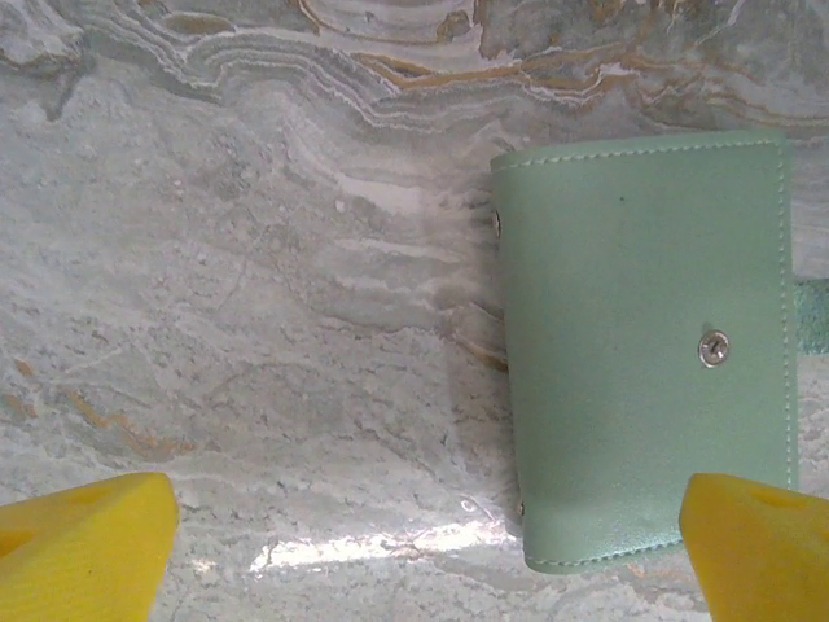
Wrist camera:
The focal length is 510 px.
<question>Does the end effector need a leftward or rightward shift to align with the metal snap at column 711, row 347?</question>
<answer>Right, as far as I can tell.</answer>
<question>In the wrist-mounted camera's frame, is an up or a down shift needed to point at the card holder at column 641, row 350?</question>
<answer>Go up.</answer>
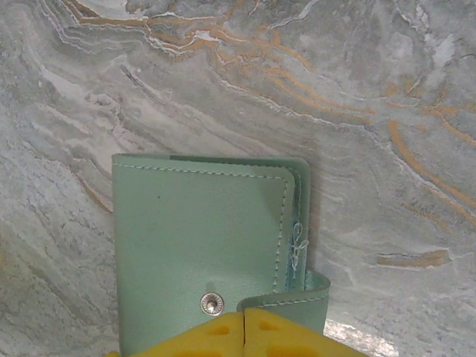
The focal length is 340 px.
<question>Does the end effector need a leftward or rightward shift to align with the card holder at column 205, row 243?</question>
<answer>Left, as far as I can tell.</answer>
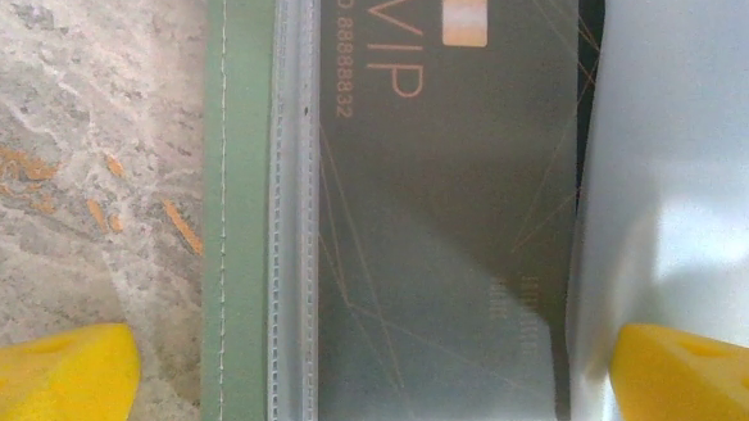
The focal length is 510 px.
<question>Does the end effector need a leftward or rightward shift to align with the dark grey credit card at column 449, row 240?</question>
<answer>Right, as far as I can tell.</answer>
